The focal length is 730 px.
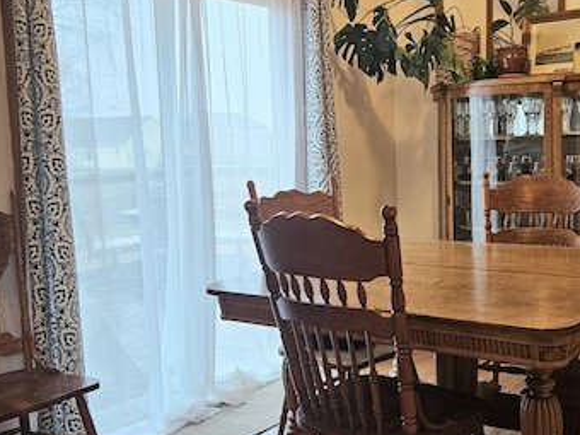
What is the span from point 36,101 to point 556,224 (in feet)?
7.03

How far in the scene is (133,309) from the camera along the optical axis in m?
3.12

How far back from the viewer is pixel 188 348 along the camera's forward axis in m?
3.33

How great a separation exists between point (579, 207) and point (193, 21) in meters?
1.86

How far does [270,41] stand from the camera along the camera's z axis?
374cm

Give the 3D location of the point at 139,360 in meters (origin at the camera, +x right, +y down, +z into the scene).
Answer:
(-0.61, 0.59, 3.13)

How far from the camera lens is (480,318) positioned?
167 centimetres

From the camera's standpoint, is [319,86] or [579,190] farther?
[319,86]

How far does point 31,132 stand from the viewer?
2690 mm

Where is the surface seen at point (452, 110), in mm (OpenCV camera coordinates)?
(943, -624, 4129)

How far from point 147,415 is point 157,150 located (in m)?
1.10

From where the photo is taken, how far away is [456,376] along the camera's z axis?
238 centimetres

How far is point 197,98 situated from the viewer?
334 cm

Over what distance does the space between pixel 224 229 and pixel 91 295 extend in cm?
77

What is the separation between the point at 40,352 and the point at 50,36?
1124mm

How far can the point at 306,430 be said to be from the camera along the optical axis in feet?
6.36

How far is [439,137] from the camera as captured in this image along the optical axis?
14.2ft

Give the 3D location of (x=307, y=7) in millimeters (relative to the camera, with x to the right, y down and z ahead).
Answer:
(99, -1111, 3860)

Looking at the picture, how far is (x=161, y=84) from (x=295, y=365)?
1671 mm

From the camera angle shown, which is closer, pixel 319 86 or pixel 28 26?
pixel 28 26

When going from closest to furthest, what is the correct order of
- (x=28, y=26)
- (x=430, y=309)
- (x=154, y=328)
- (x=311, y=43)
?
(x=430, y=309)
(x=28, y=26)
(x=154, y=328)
(x=311, y=43)

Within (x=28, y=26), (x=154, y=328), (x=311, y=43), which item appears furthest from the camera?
(x=311, y=43)

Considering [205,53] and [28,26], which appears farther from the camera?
[205,53]
